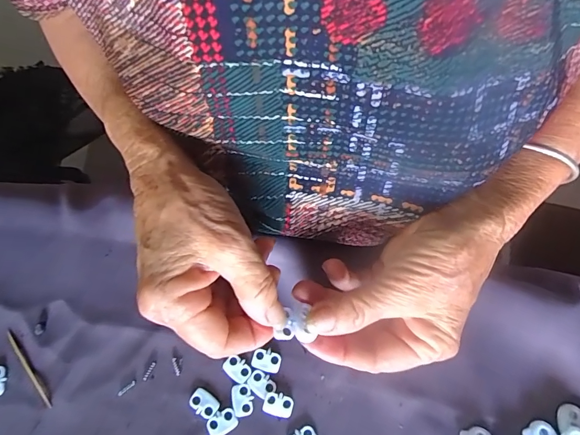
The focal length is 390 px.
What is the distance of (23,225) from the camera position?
289mm

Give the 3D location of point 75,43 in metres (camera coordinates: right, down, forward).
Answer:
(-0.144, -0.117, 0.256)

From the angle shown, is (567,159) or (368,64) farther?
(567,159)

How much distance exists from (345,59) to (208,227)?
0.100 meters

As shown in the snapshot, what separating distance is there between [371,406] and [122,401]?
0.160 meters

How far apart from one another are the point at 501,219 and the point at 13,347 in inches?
12.44

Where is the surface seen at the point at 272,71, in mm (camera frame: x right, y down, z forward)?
(-8, -68, 179)

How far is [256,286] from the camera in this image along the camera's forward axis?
197 mm

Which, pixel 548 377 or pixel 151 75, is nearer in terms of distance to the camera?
pixel 151 75

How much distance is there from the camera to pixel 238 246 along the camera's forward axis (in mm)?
190

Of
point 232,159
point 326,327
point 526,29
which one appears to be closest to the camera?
point 526,29

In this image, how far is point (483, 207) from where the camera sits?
21.8 centimetres

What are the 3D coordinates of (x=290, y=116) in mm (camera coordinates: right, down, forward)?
(0, -52, 200)

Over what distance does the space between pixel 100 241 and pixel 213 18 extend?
194 millimetres

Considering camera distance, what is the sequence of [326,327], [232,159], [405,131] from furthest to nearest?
[232,159], [326,327], [405,131]

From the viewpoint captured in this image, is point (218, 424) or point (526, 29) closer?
point (526, 29)

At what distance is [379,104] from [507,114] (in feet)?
0.214

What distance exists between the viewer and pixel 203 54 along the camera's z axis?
0.172 meters

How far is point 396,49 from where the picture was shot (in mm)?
156

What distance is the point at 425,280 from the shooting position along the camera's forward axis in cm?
20.6

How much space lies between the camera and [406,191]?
22.6cm

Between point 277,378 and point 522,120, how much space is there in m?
0.206

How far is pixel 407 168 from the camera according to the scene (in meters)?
0.207
